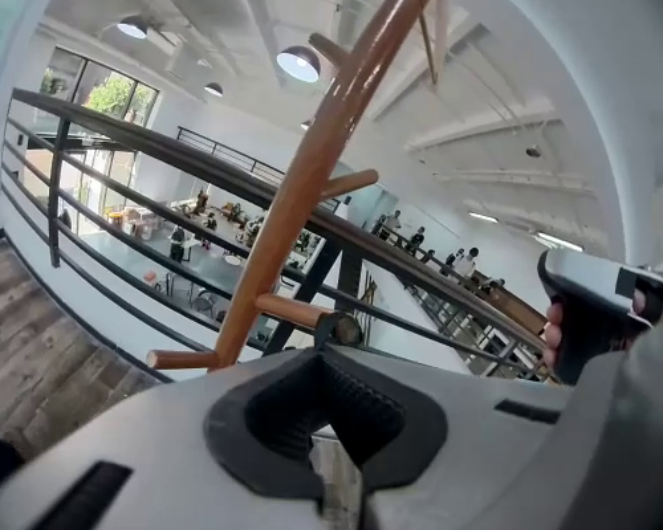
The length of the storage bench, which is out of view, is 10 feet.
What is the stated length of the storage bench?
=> The stated length of the storage bench is 10 feet.
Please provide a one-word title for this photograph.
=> Mezzanine
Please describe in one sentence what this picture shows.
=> A wooden stand with pegs is positioned before a dark metal railing that overlooks a bright, white-walled interior, with a grey and black device in the foreground.
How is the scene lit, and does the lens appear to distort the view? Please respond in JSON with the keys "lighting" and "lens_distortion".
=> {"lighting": "bright daylight from windows with overhead lamps", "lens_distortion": true}
Range to pixel (313,90)? Round it.
=> 4.1 metres
